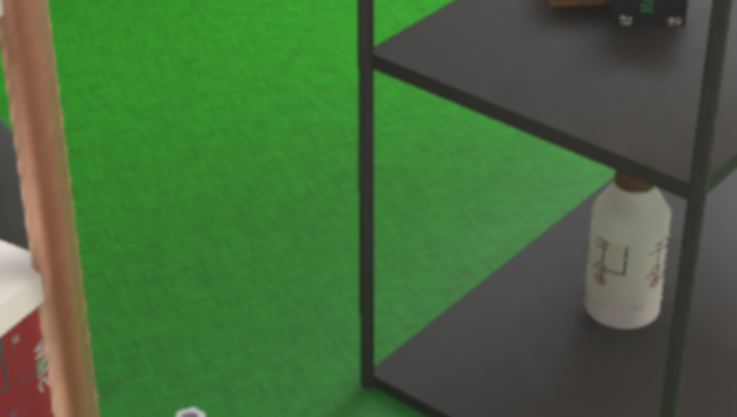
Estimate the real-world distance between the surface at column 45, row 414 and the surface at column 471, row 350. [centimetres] 30 centimeters
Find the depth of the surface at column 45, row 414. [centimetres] 107 centimeters
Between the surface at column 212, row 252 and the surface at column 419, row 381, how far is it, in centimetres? 23 centimeters
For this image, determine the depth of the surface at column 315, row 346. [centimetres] 120 centimeters
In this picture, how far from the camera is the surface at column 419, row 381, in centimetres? 115 centimeters
